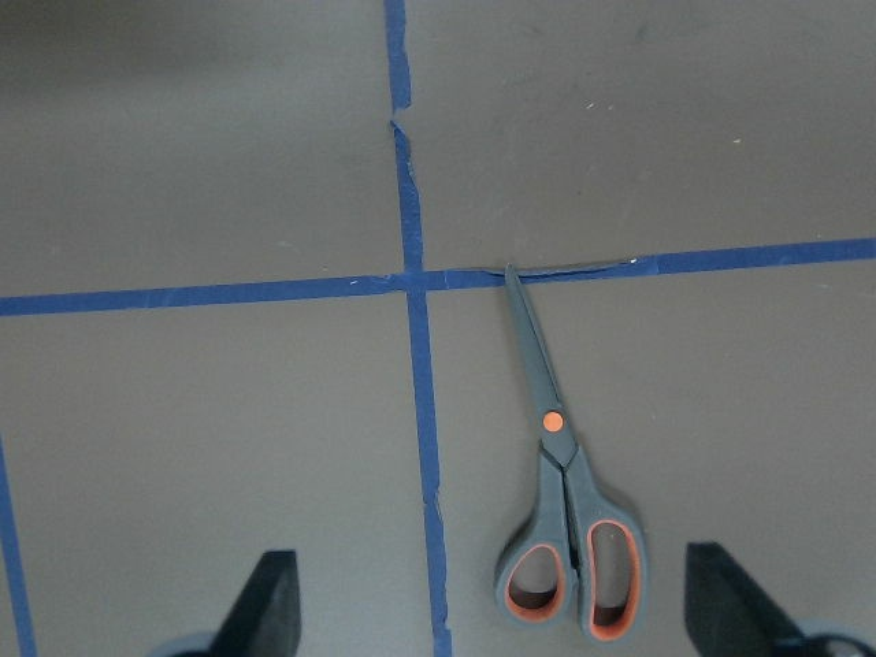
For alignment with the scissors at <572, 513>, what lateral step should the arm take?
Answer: Right 5.3 centimeters
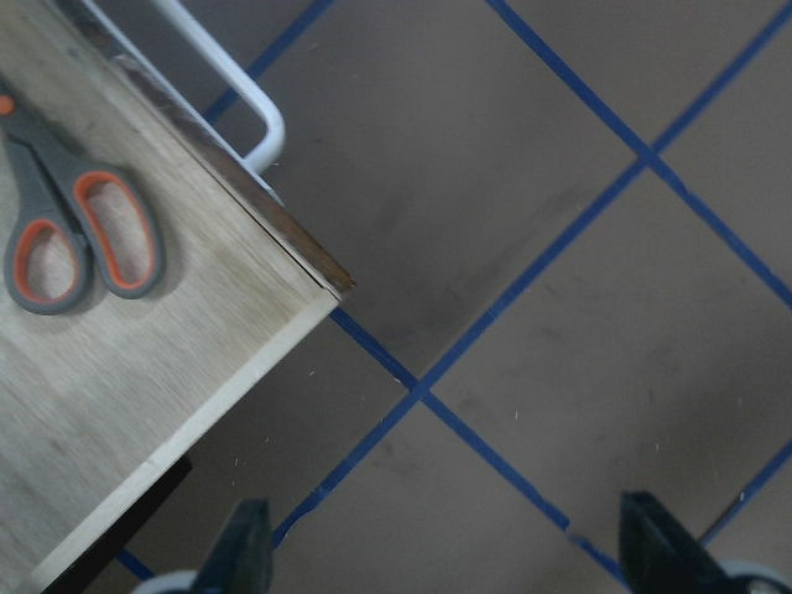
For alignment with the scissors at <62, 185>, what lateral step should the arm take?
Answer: Left 18.3 centimeters
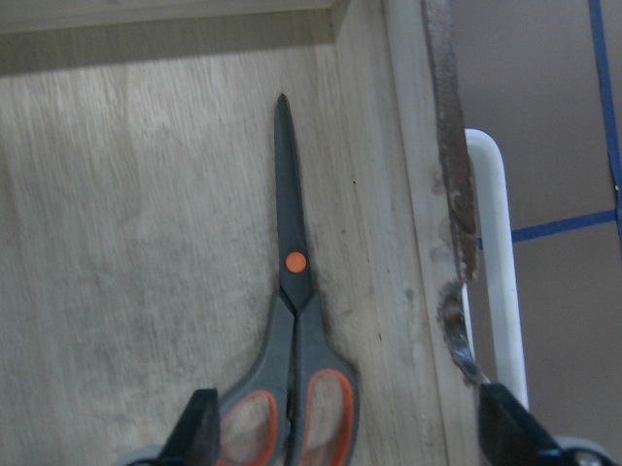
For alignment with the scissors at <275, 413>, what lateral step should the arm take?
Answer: Left 3.0 centimeters
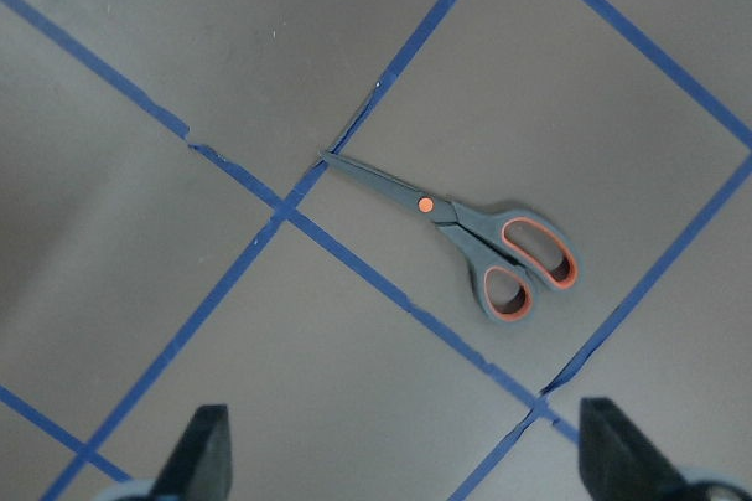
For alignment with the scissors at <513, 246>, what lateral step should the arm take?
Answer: Right 9.4 centimeters
